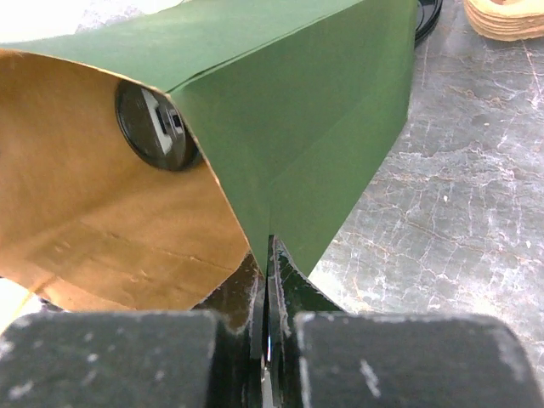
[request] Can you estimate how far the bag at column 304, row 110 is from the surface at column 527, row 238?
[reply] 25.6cm
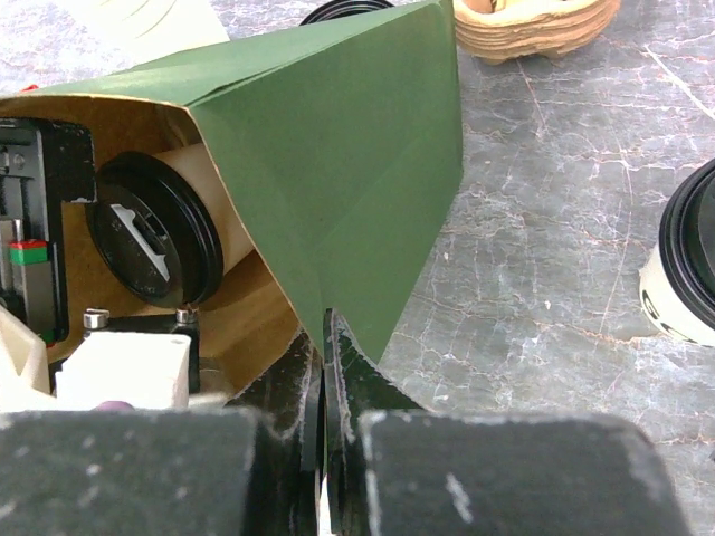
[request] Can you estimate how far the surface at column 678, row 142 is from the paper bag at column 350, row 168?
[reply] 26.5cm
